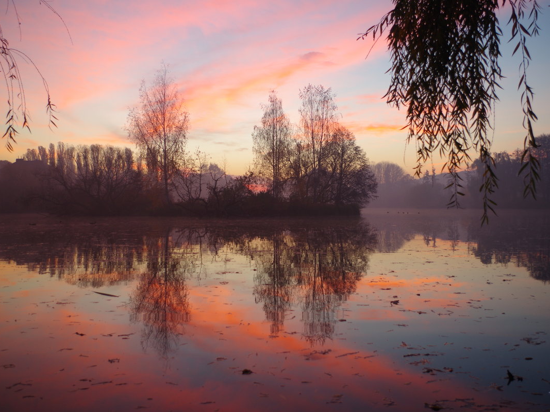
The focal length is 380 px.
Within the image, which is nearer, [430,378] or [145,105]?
[430,378]

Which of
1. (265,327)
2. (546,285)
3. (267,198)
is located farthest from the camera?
(267,198)

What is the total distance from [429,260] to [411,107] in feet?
14.5

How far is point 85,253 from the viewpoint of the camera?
8.98m

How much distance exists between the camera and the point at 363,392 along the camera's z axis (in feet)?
8.09

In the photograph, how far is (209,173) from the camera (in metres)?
28.8

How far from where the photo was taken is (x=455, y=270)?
692 cm

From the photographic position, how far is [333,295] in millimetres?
4976

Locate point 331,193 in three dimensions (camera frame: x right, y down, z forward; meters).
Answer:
(5.16, -1.16, 34.46)

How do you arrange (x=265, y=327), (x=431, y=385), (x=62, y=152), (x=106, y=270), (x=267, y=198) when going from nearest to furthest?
(x=431, y=385) < (x=265, y=327) < (x=106, y=270) < (x=267, y=198) < (x=62, y=152)

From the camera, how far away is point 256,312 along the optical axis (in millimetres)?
4324

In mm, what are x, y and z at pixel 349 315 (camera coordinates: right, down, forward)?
(812, 1203, 4100)

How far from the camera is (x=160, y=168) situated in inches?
1199

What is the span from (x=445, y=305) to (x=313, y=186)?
2925 cm

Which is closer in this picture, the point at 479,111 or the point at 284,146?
the point at 479,111

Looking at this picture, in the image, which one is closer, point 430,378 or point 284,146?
point 430,378

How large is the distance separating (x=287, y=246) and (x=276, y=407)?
8242 millimetres

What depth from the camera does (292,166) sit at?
33750 millimetres

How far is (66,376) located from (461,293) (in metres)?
4.68

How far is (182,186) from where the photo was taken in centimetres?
2885

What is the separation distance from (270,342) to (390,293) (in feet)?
7.94

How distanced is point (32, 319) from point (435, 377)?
3.95m

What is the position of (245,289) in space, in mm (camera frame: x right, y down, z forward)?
(-427, 1203, 5428)
